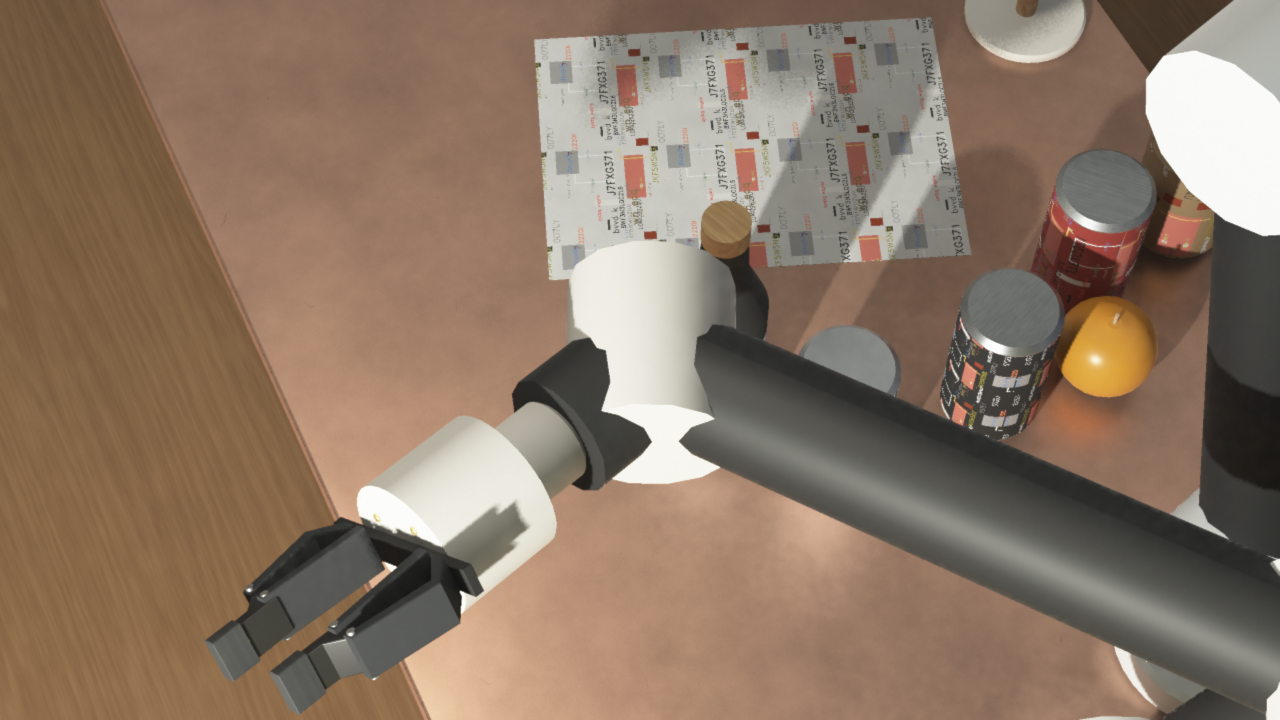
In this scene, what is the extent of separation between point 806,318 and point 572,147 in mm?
218

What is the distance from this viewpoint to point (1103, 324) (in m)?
1.537

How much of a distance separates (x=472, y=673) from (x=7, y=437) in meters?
1.054

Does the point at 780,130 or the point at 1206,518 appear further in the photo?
the point at 780,130

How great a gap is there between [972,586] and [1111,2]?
1.315 metres

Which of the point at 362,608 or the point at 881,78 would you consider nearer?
the point at 362,608

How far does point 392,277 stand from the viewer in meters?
1.627

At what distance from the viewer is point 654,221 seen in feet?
5.414

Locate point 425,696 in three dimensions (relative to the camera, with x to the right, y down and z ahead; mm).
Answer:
(-136, 213, 1473)

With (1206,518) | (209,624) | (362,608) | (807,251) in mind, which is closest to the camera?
(362,608)

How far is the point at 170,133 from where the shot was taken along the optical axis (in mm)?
1686

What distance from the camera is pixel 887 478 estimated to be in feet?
3.826

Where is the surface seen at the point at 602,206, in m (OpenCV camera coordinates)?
(-0.027, -0.109, 1.656)

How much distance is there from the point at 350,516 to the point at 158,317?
3.208ft

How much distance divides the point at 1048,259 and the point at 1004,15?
0.249 m

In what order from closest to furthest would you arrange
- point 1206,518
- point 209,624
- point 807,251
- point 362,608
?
point 362,608 → point 1206,518 → point 807,251 → point 209,624

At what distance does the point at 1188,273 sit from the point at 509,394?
48.3cm

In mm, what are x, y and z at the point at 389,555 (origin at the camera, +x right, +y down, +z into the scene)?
(-127, 99, 1181)

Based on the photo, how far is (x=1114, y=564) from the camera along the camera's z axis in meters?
1.122

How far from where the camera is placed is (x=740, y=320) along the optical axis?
4.698 ft

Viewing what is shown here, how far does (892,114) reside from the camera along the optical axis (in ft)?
5.566

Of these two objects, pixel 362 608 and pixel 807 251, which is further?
pixel 807 251

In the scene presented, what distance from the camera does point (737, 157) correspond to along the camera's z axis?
1.677 meters
